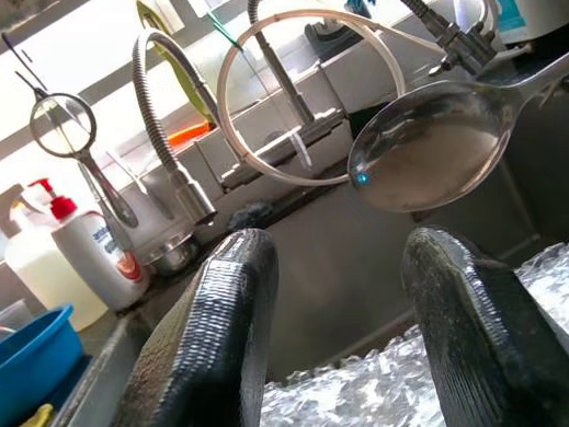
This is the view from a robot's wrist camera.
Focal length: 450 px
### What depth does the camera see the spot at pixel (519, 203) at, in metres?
I'd say 0.578 metres.

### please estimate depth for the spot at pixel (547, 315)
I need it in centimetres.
Its depth is about 6.1 centimetres.

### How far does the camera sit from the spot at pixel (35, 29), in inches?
The depth is 22.8 inches.

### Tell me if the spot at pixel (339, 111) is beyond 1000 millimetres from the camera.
no

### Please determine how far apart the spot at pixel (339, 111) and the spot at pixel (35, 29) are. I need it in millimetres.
Around 407 millimetres, point to point.

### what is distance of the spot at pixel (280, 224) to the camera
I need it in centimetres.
I'd estimate 57.4 centimetres.

